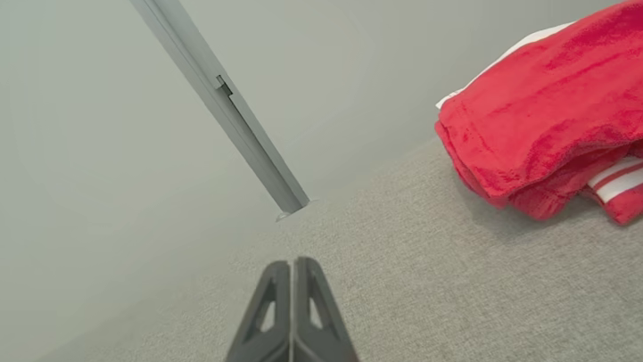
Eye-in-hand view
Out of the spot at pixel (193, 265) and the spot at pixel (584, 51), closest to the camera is the spot at pixel (584, 51).
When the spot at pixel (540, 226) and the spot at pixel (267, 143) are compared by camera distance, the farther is the spot at pixel (267, 143).
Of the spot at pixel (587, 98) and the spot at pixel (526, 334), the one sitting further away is the spot at pixel (587, 98).
